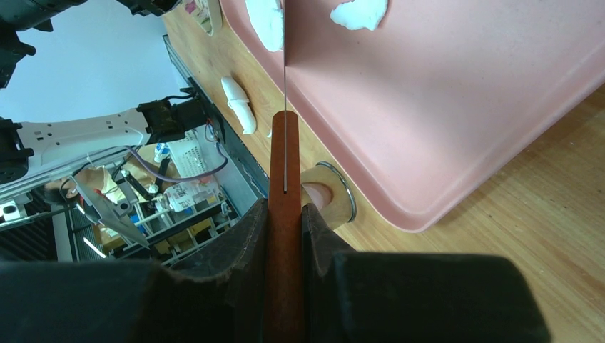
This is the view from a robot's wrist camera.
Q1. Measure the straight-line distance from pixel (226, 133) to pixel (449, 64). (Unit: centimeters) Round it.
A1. ~55 cm

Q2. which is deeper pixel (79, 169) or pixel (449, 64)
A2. pixel (79, 169)

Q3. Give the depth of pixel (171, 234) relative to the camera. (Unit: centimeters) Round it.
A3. ~421 cm

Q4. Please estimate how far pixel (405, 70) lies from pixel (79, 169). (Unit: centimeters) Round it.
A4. ~105 cm

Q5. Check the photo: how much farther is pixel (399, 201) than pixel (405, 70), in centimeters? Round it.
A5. ~5 cm

